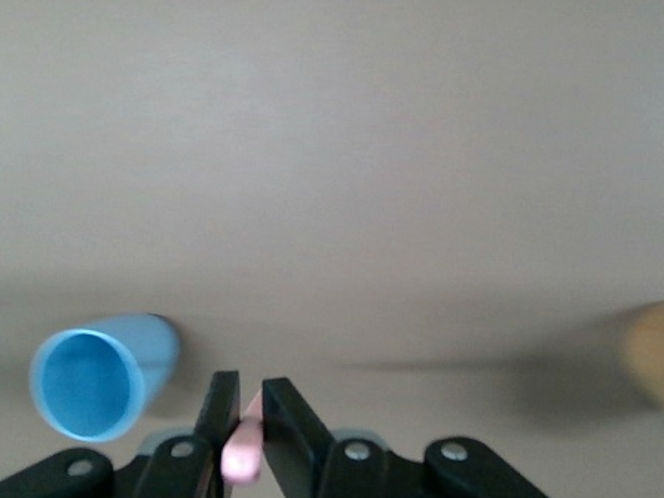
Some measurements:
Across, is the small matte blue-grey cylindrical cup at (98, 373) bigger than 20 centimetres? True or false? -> False
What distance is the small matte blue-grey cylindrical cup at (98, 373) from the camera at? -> Approximately 0.45 metres
